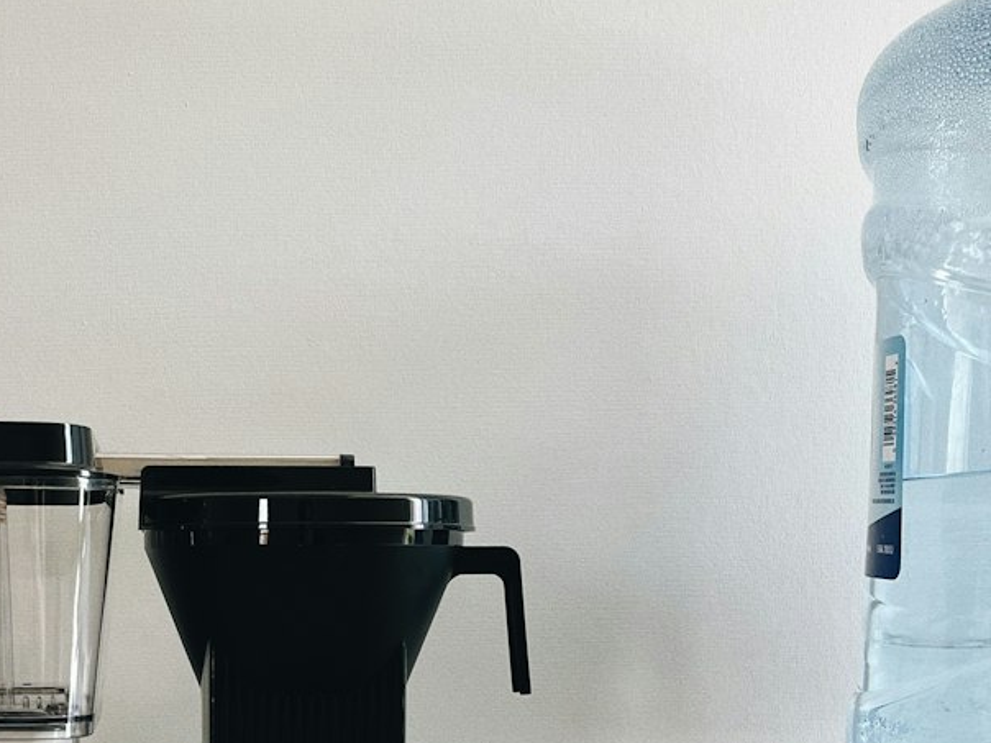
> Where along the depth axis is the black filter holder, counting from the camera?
It's roughly 930 mm from the lens.
